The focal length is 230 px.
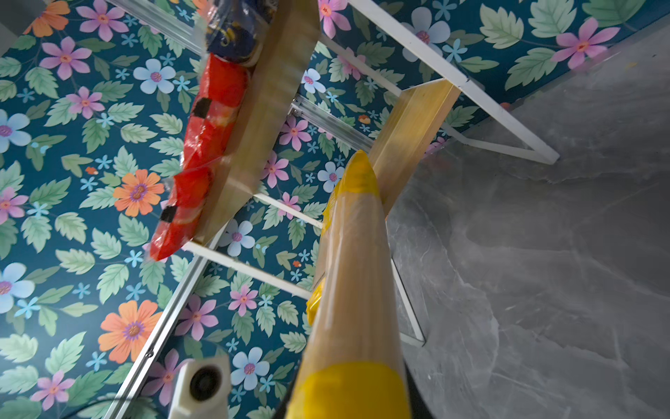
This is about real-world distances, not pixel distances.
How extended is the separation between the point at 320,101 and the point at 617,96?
22.34 inches

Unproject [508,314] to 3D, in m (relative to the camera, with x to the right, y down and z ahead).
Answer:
(0.170, 0.114, 0.254)

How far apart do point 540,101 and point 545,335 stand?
0.295m

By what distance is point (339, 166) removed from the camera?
721mm

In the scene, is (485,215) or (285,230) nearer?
(485,215)

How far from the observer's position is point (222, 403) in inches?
7.15

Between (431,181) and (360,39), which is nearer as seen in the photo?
(360,39)

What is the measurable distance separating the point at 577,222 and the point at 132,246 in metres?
0.785

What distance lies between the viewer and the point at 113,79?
56.0cm

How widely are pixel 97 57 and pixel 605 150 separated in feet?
3.140

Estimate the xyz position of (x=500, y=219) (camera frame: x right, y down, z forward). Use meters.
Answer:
(0.201, 0.022, 0.315)

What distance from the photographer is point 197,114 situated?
0.611 feet

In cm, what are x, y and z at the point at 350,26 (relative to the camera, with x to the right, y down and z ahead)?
(-0.1, -29.6, 42.1)

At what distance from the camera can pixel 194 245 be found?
0.260 meters

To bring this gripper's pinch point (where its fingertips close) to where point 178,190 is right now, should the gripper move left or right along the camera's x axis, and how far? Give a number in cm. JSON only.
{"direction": "left", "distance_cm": 15.0}

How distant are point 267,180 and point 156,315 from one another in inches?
15.02

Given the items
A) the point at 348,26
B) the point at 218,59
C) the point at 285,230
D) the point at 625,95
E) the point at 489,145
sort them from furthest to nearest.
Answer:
the point at 285,230, the point at 348,26, the point at 489,145, the point at 625,95, the point at 218,59

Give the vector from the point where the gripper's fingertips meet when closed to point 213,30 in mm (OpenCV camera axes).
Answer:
(-99, -167, 75)

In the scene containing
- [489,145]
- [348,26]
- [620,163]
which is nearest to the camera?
[620,163]

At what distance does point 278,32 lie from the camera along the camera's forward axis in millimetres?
209

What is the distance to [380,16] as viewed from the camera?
0.208 metres

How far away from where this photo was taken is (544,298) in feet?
0.753

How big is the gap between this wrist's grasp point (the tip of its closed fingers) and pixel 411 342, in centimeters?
29.0

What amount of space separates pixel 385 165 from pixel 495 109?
0.137 metres

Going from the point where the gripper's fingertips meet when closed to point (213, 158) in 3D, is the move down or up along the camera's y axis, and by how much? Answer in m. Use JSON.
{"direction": "up", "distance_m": 0.090}

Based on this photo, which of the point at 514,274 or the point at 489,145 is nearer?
the point at 514,274

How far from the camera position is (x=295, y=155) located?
26.76 inches
